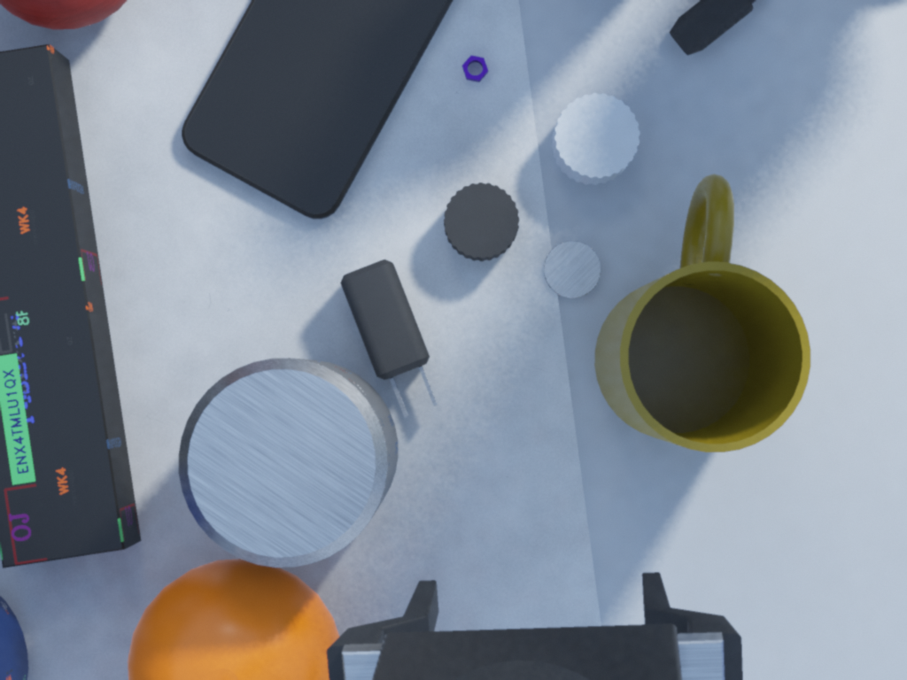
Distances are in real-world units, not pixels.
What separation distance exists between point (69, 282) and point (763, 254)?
28.3 centimetres

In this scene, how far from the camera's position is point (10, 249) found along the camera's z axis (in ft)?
2.22

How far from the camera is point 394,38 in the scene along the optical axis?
705 mm

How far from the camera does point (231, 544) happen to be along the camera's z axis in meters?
0.60

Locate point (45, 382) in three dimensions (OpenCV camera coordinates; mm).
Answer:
(-161, 17, 675)

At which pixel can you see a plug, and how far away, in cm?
(386, 323), 68.3 cm

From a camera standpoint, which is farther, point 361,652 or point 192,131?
point 192,131

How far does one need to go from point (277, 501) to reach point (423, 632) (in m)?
0.17

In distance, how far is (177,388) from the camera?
711 mm

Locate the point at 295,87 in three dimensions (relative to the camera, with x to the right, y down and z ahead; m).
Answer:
(-0.065, -0.104, 0.705)

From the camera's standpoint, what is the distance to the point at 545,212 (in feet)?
2.33

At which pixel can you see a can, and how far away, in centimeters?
[287,460], 60.0 centimeters

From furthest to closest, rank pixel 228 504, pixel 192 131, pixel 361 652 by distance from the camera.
pixel 192 131 → pixel 228 504 → pixel 361 652

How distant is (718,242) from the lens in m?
0.61

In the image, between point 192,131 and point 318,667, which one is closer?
point 318,667

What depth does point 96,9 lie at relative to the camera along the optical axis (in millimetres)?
674

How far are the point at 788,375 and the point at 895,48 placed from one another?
177mm

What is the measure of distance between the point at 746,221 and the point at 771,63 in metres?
0.07

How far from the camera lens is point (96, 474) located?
674 millimetres
